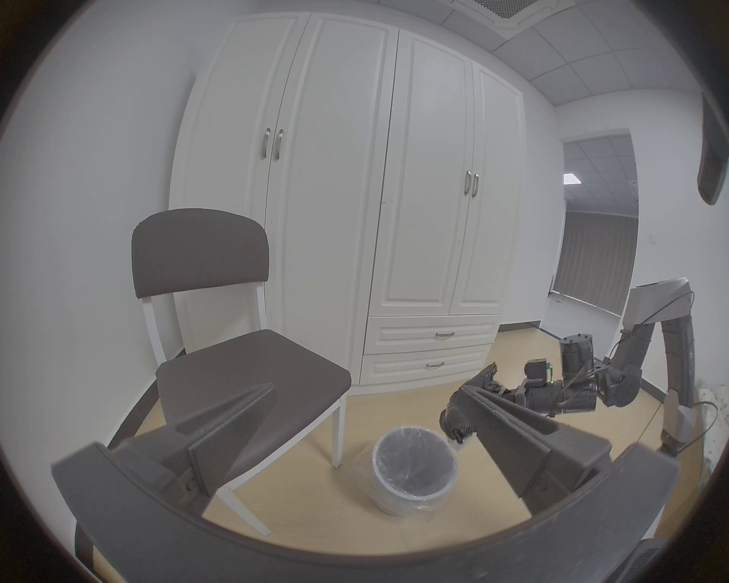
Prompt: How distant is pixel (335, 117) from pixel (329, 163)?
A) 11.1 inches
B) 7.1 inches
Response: B) 7.1 inches

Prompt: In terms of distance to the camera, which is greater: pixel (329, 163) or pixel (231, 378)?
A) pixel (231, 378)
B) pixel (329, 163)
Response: B) pixel (329, 163)

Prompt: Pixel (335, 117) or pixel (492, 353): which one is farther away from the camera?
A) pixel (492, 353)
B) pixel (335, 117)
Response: A) pixel (492, 353)

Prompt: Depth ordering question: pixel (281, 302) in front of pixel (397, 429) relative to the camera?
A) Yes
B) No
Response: B) No

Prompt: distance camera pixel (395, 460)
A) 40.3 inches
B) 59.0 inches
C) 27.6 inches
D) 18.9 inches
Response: D) 18.9 inches

